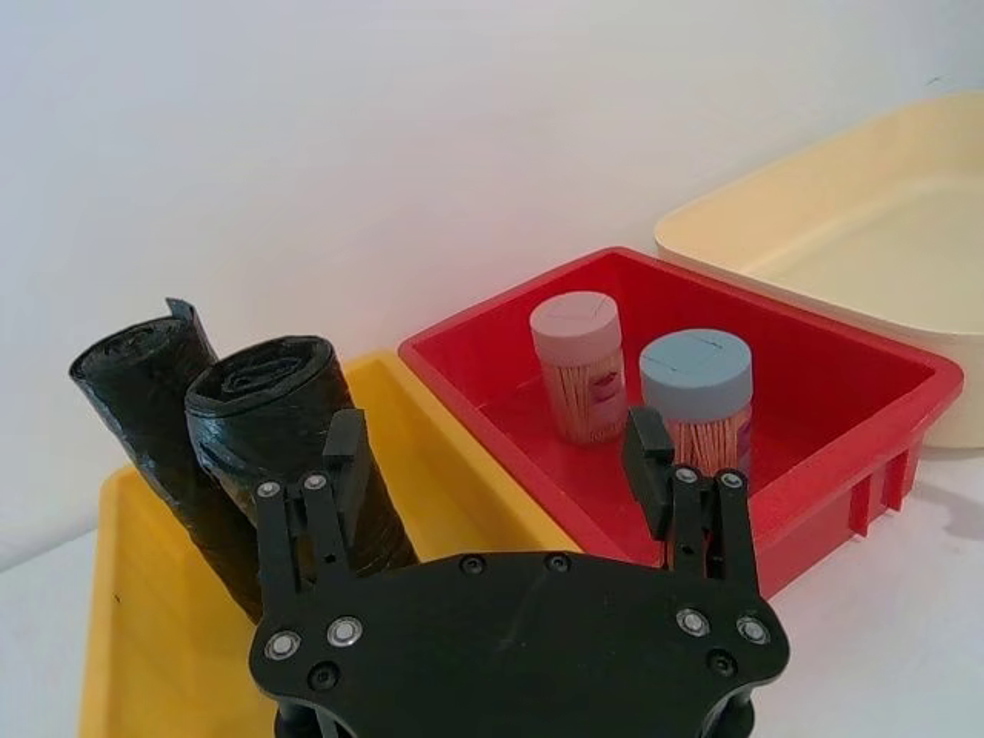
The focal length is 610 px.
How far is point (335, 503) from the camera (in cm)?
14.7
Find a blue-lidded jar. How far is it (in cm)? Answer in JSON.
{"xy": [695, 394], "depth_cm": 25.6}
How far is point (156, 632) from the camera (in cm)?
27.1
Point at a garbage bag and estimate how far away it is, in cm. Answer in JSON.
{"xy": [271, 402], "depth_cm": 17.4}
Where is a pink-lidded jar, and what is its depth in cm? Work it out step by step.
Location: (578, 363)
Opposite edges: (570, 292), (591, 441)
Apparent size = sqrt((591 - 570)^2 + (441 - 292)^2) = 150 px
Physical size: about 8.7 cm
Depth = focal length * physical size / apparent size = 610 * 8.7 / 150 = 35.4 cm
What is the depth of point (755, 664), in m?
0.100
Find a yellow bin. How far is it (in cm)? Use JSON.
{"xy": [123, 615], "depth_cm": 24.6}
